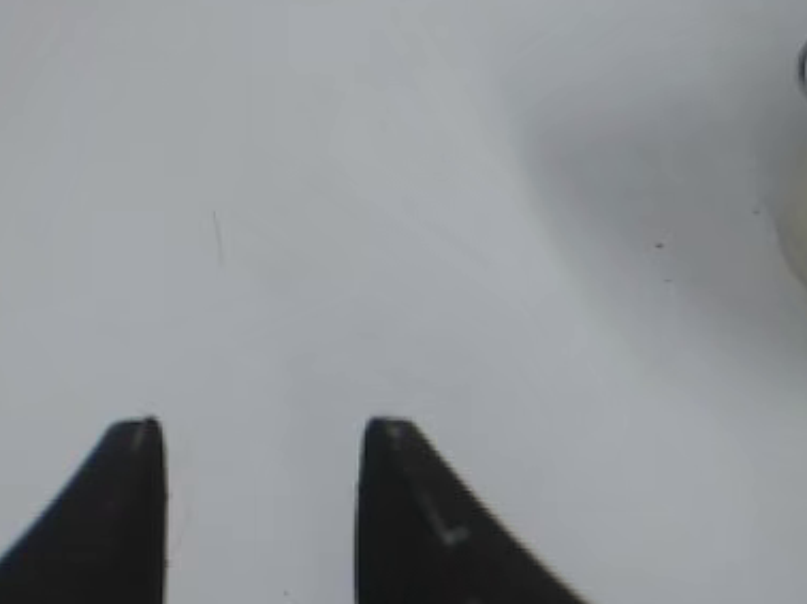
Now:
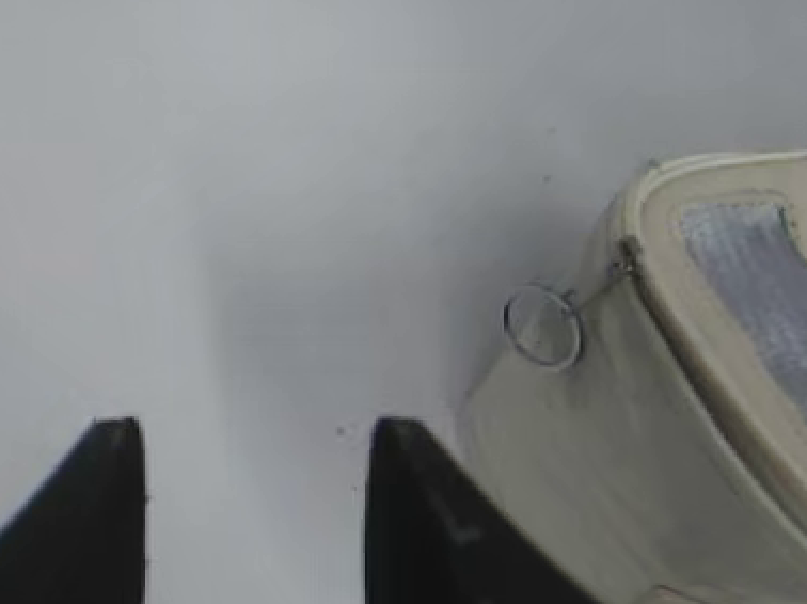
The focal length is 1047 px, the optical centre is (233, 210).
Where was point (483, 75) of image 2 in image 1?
out of view
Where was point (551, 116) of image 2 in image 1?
out of view
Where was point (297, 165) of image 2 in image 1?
[594, 38]
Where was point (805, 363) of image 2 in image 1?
out of view
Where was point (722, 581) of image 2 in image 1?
out of view
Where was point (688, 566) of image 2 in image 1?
out of view
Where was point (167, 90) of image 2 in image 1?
out of view
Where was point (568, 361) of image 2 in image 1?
out of view
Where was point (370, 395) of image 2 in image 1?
[682, 211]
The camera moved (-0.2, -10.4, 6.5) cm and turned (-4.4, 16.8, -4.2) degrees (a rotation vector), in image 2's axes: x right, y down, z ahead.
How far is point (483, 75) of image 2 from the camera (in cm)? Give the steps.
Same point in image 1: out of view, so can't triangulate
Depth ≈ 57.8 cm
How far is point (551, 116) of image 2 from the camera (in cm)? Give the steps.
Same point in image 1: out of view, so can't triangulate
Depth ≈ 56.5 cm
